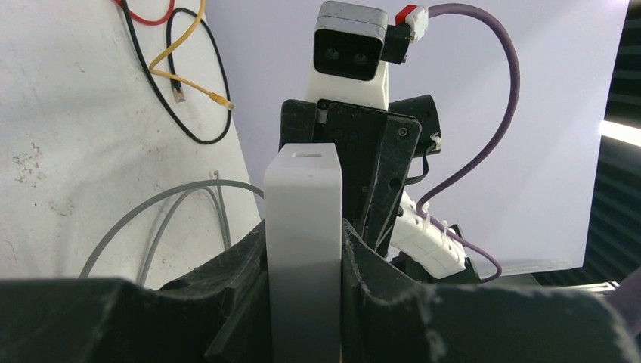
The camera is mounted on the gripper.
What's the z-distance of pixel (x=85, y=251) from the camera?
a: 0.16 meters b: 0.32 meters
b: 0.32 meters
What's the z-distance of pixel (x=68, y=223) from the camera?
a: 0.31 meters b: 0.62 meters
a: 0.31 meters
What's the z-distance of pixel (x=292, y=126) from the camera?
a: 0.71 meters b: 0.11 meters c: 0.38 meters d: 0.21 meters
d: 0.21 meters
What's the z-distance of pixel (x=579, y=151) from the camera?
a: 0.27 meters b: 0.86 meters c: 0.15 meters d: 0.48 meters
b: 0.86 meters
